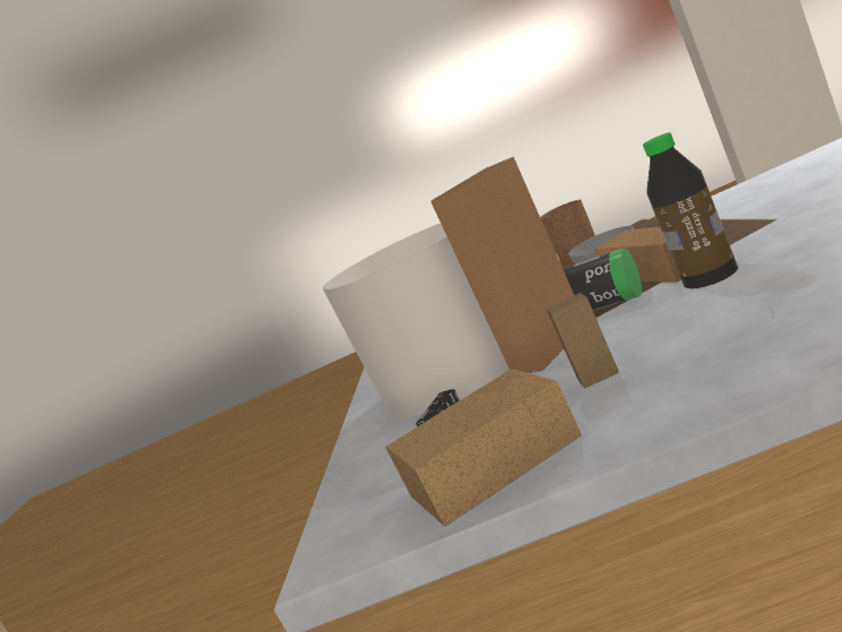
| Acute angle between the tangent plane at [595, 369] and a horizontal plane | 90° |
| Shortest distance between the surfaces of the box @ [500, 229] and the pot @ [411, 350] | 0.6 centimetres |
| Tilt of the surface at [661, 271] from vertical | 0° |
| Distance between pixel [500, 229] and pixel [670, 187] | 17.8 centimetres |
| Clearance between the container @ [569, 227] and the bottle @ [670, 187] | 24.0 centimetres |
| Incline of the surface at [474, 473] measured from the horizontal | 90° |
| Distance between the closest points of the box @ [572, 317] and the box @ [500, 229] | 6.9 centimetres |
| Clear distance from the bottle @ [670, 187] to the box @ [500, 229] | 11.2 centimetres |
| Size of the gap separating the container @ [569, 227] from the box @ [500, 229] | 22.4 centimetres |
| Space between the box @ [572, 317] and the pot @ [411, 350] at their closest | 11.7 centimetres |
